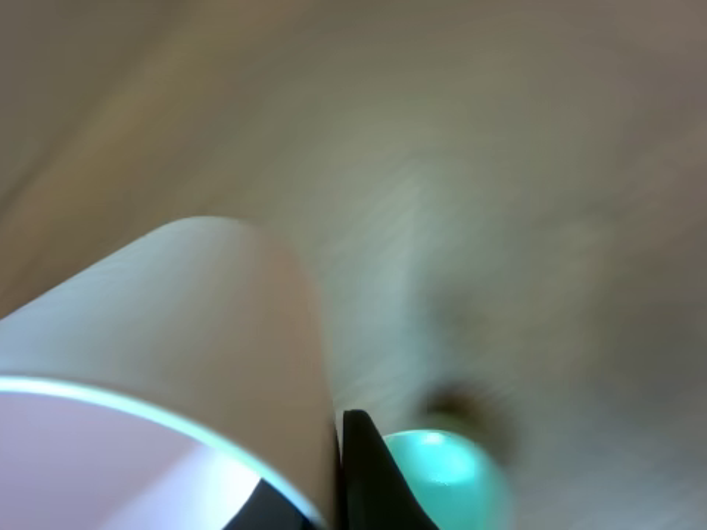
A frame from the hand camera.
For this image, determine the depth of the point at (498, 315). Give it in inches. approx. 13.9 inches
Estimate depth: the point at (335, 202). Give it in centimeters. approx. 39.2 centimeters
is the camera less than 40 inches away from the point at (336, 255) yes
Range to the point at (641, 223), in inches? approx. 13.0 inches
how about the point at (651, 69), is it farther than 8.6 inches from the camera yes
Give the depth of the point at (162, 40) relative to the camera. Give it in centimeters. approx. 44.6 centimeters
